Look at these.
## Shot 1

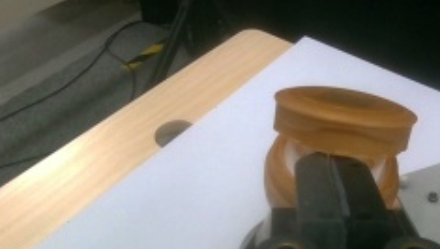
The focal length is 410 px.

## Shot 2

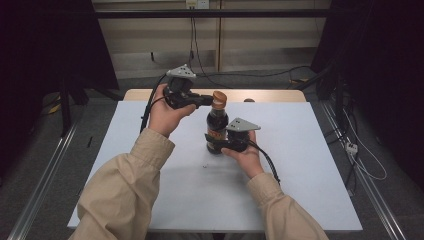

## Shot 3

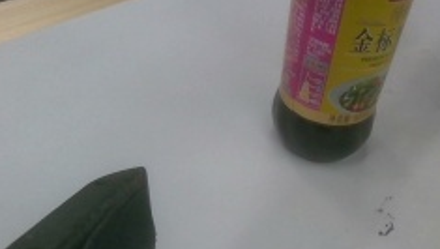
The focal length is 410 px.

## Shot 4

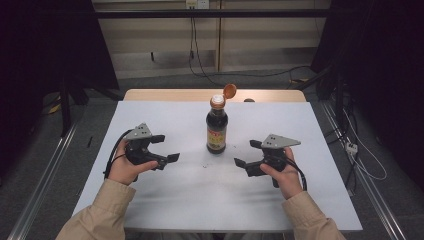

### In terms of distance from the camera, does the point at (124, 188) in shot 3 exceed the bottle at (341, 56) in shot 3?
No

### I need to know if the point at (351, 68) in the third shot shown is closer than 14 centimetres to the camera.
No

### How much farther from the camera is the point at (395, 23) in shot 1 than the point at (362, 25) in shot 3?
79.4 centimetres

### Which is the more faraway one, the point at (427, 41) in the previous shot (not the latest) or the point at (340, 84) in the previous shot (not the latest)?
The point at (427, 41) in the previous shot (not the latest)

